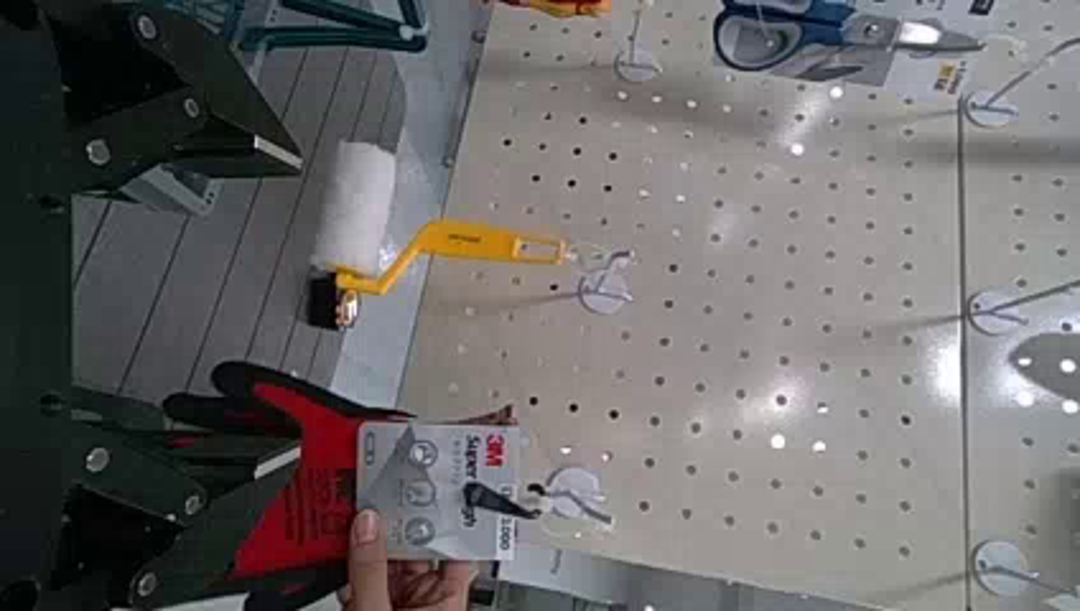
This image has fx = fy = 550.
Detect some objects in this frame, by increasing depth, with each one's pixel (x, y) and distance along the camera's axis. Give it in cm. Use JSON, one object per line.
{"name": "white yellow paint roller", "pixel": [360, 192], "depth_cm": 34.1}
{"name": "white pegboard hook", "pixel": [1002, 568], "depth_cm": 35.5}
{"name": "white pegboard hook", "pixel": [994, 311], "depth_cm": 39.7}
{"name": "white pegboard hook", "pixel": [604, 291], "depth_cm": 41.3}
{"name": "white pegboard hook", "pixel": [987, 108], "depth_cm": 44.0}
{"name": "white pegboard hook", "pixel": [635, 64], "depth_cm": 46.3}

